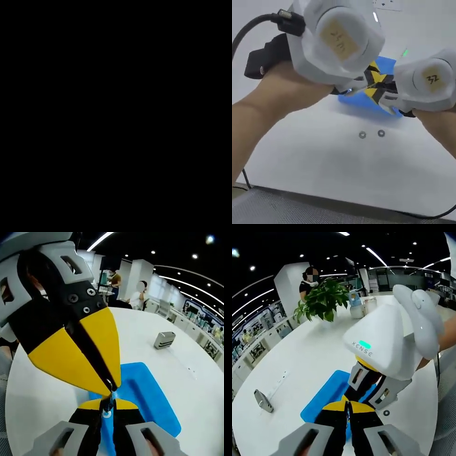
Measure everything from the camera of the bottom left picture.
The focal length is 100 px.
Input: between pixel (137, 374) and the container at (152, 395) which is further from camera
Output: pixel (137, 374)
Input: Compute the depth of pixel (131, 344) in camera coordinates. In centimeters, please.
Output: 35.4 centimeters
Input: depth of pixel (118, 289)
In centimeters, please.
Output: 223.2 centimeters
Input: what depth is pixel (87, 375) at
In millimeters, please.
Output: 46 millimeters
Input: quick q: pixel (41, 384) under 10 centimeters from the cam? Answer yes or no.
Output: no
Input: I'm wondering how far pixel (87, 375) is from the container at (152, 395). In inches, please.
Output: 6.4 inches
